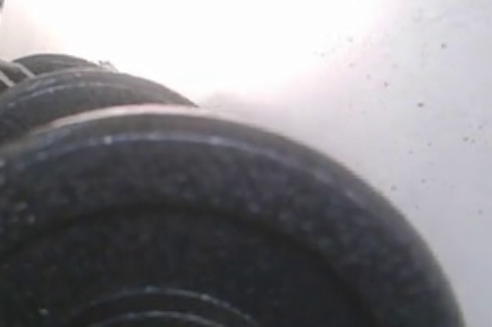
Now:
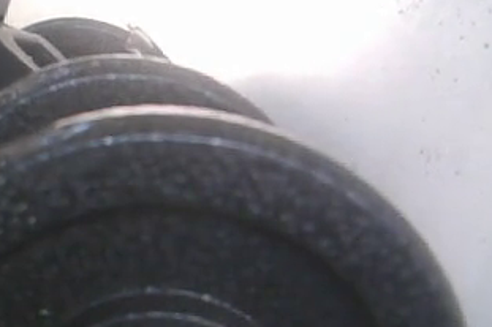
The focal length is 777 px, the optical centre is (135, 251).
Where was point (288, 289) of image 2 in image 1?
moved
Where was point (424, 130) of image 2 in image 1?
[349, 135]
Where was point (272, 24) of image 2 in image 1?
[230, 47]
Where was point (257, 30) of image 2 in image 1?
[218, 53]
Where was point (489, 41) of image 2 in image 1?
[398, 59]
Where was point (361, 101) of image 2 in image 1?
[301, 113]
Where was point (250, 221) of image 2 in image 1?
moved
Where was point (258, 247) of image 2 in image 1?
moved
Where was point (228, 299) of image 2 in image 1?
moved
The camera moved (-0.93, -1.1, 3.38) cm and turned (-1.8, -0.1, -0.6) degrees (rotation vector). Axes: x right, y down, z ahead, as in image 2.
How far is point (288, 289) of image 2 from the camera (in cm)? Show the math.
Match in image 1: it moved, so can't triangulate
Depth ≈ 8.8 cm
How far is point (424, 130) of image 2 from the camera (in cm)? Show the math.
Match in image 1: (349, 135)
Lens distortion: small
Corrected for the turn = (349, 135) rotated by (1.8, 0.1, 0.6) degrees = (353, 112)
Shift in x = 353 - 424 = -71 px
Pixels from centre = 353 - 135 = 218 px
Depth = (focal length * move right - pixels from centre * move ahead) / shift = (777 * (-0.93) - 218 * 3.38) / (-71) = (-722.61 - 736.84) / (-71) = -1459.45 / (-71) = 20.6 cm
